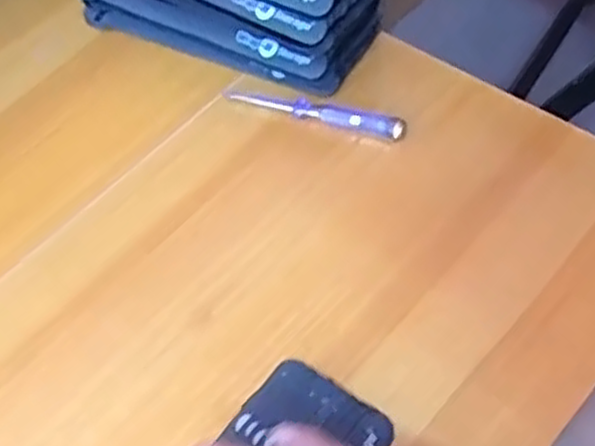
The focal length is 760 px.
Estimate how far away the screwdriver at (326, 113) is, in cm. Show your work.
Edge pixels: (227, 92), (405, 134)
Actual size across the line of sight ≈ 11.7 cm
Size in pixels = √((405 − 227)² + (134 − 92)²) = 183 px
Distance from the camera = focal length × actual size ÷ size in pixels = 760 × 11.7 ÷ 183 = 48.6 cm
